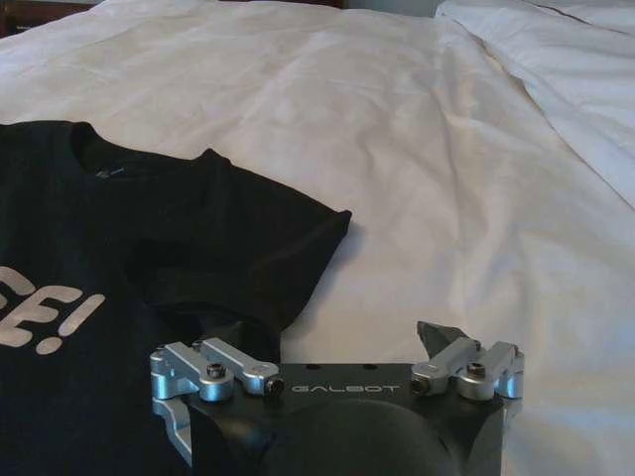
- the sleeve located at (229, 229) distance to camera (millimetres): 335
- distant one of pixel (424, 189), pixel (99, 126): pixel (99, 126)
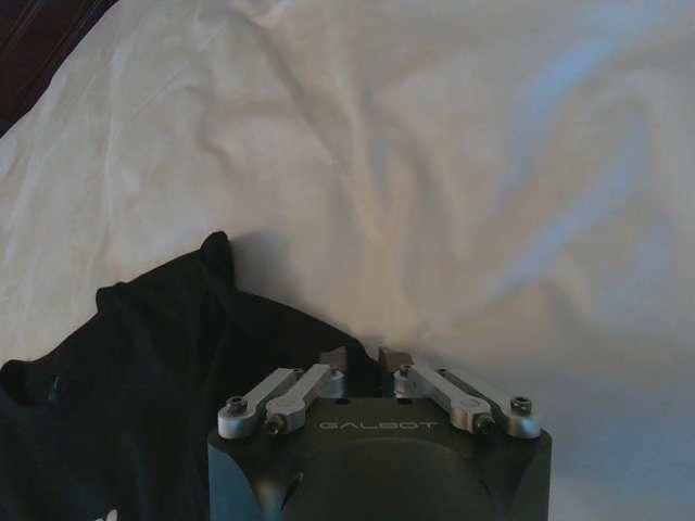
- the black cloth located at (141, 391) distance to camera (millimetres): 325
- distant one of pixel (123, 189), pixel (611, 131): pixel (123, 189)
